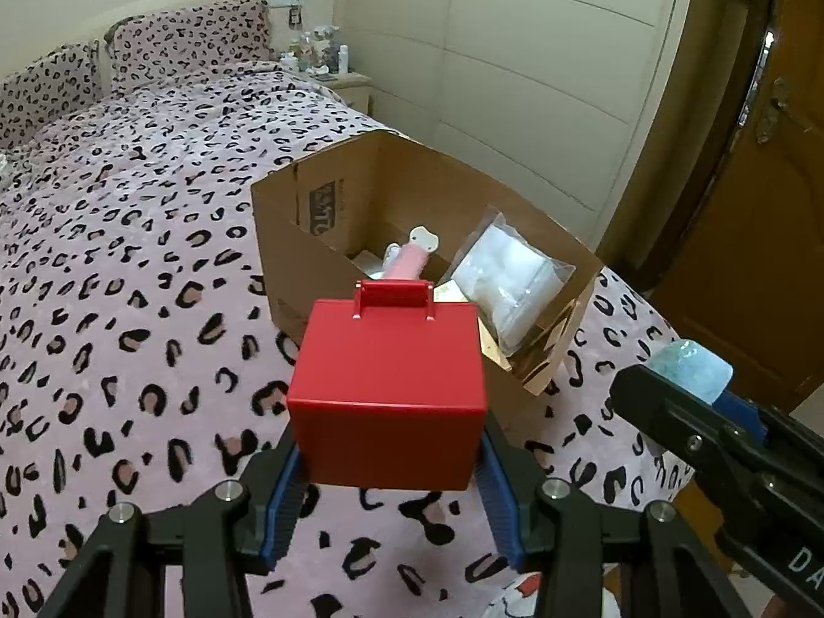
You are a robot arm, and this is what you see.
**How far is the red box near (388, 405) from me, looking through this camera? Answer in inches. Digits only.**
3.3

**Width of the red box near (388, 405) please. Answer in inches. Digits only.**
1.8

